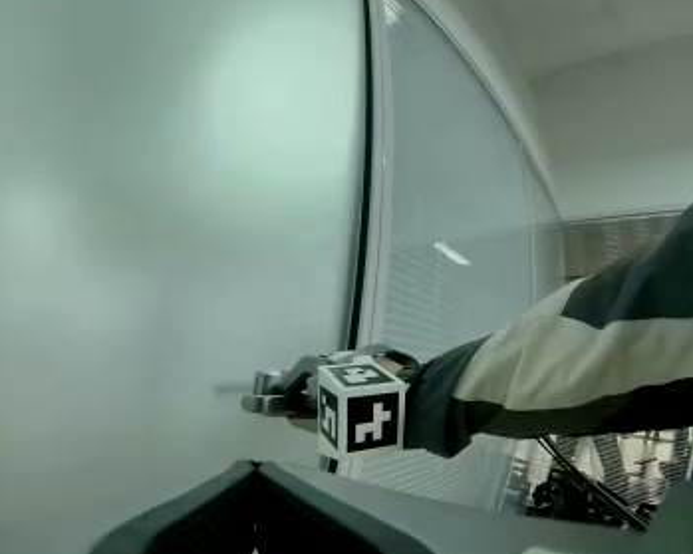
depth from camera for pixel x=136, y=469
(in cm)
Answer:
26.5
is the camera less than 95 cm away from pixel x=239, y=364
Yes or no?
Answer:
yes
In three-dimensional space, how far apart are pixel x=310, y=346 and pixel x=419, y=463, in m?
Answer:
0.417
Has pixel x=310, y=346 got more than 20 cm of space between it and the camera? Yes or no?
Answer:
yes
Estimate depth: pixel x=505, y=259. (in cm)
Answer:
104.3
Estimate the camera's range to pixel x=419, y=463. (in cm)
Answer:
62.7
